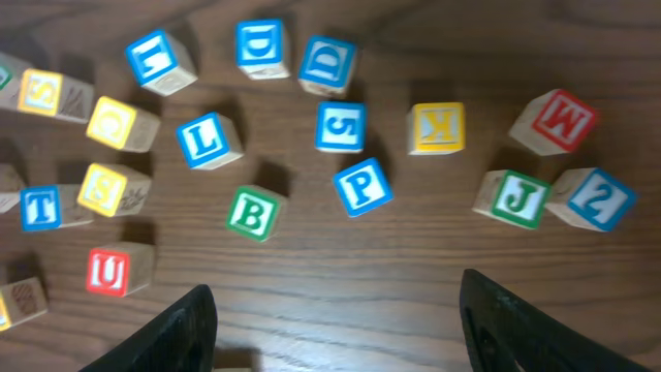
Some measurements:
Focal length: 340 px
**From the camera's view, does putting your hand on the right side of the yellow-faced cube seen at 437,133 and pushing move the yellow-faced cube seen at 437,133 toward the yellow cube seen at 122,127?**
yes

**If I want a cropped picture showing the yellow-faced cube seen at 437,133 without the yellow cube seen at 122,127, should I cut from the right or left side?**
left

